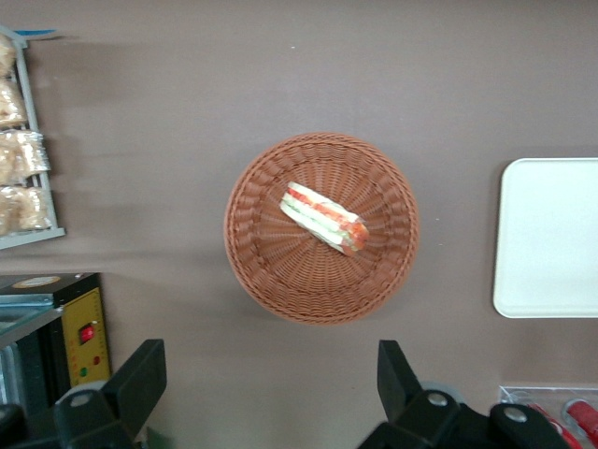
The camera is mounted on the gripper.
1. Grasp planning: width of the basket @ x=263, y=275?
Approximately 29.1cm.
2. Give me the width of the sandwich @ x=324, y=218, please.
Approximately 5.1cm.
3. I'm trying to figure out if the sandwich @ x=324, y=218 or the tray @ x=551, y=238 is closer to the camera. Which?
The sandwich.
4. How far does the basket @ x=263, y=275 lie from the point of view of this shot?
Approximately 58.7cm.
